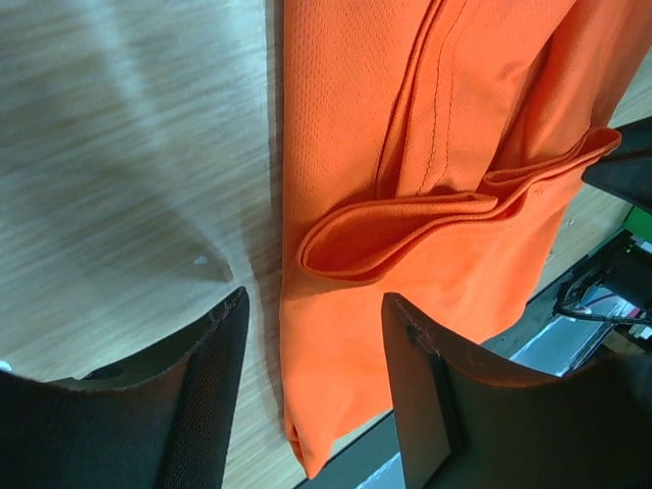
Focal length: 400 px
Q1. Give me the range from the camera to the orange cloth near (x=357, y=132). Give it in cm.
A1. 13.9

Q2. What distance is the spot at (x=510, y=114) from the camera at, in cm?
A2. 19.5

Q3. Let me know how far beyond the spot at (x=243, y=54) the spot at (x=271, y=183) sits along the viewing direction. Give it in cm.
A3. 3.0

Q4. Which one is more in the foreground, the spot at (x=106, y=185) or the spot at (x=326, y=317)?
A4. spot at (x=106, y=185)

